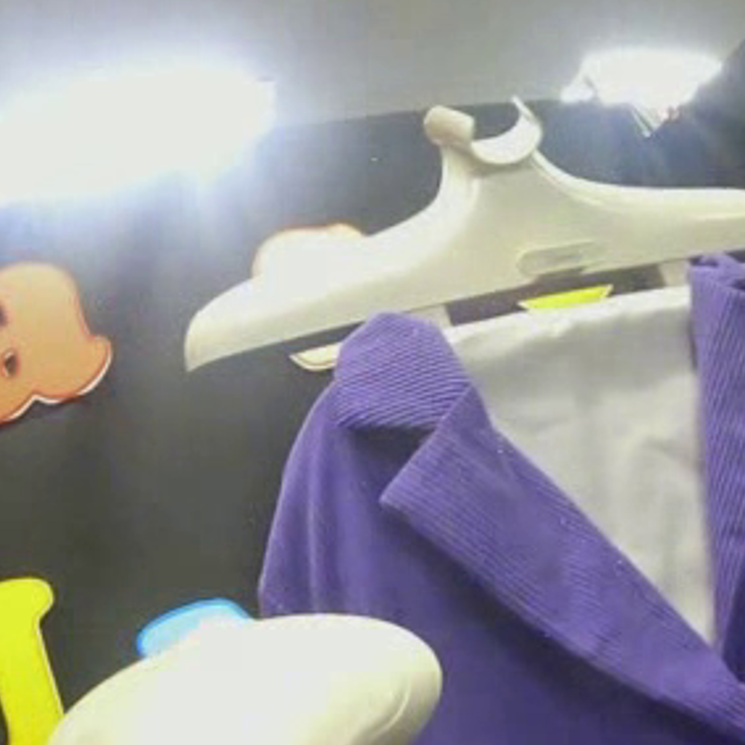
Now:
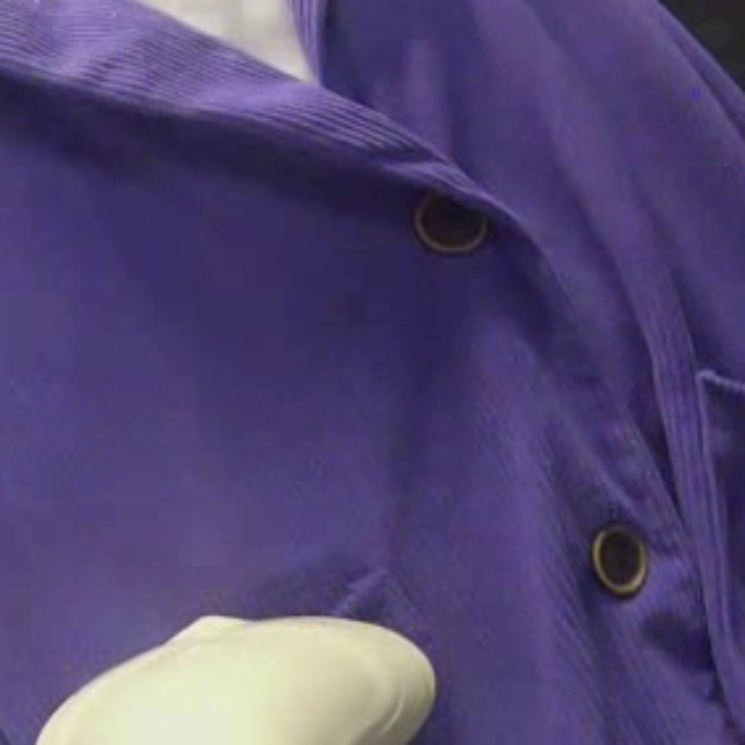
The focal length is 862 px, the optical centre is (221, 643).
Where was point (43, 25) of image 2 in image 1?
[559, 580]
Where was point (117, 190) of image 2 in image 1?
[585, 717]
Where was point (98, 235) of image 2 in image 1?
out of view
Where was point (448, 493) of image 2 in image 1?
out of view
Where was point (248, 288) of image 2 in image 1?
out of view
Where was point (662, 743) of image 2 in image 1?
out of view
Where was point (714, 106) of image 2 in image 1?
out of view
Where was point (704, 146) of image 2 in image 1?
out of view
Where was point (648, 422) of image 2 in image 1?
out of view
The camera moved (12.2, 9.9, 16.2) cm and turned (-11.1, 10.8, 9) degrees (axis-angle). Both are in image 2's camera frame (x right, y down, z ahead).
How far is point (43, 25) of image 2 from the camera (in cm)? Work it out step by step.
Same point in image 1: (559, 580)
Lens distortion: too large to triangulate
Depth ≈ 19.6 cm
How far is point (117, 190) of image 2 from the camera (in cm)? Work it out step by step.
Same point in image 1: (585, 717)
Lens distortion: too large to triangulate
Depth ≈ 22.3 cm
